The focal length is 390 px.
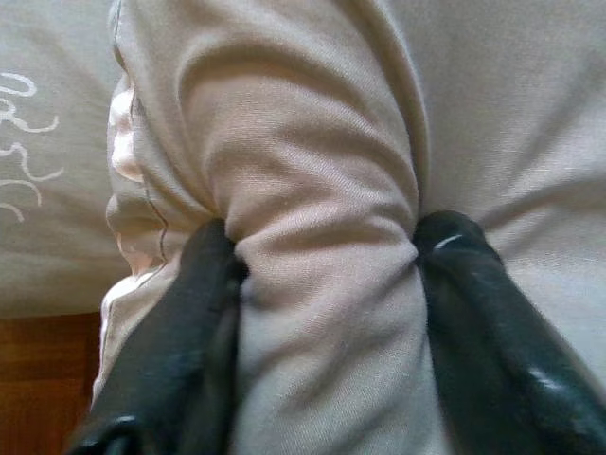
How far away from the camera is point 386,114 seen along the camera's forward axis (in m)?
0.075

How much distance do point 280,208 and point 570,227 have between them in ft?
0.262

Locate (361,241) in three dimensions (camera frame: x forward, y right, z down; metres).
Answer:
(0.073, 0.011, 0.003)

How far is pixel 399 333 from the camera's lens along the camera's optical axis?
7.3 centimetres

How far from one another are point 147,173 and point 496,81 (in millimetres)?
89

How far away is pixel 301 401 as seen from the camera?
2.53 inches

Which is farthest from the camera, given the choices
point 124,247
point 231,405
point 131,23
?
point 124,247

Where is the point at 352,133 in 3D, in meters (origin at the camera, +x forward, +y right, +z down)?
(0.071, 0.009, -0.018)

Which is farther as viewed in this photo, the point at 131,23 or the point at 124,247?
the point at 124,247

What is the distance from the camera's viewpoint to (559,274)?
0.100m

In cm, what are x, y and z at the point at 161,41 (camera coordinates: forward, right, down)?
(8.0, -3.1, -4.0)

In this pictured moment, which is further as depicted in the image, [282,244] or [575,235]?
[575,235]

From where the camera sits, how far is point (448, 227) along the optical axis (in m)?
0.090

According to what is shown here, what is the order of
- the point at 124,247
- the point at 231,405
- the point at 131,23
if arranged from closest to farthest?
the point at 231,405 → the point at 131,23 → the point at 124,247

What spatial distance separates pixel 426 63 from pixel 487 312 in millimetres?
52

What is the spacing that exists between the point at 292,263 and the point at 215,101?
35 mm

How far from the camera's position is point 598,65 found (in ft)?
0.284

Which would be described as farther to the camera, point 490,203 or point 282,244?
point 490,203

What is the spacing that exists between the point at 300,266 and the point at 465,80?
0.057m

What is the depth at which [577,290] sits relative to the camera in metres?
0.099

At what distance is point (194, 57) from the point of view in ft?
0.244

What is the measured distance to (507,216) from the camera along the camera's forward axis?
9.8 cm
